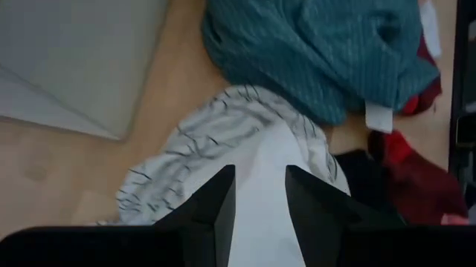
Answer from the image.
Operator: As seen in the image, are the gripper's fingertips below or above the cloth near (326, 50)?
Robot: Below
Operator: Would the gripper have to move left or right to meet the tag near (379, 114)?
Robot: Right
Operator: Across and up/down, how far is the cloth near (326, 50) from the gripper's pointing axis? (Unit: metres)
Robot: Right: 0.070m and up: 0.054m
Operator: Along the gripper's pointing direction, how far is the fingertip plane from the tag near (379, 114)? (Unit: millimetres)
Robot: Approximately 186mm
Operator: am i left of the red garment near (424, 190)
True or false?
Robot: True
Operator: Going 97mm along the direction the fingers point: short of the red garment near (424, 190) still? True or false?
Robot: True
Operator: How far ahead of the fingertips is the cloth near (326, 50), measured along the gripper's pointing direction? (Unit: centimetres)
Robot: Approximately 14.2cm
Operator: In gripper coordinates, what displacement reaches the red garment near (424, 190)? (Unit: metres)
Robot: Right: 0.187m, down: 0.086m and forward: 0.124m
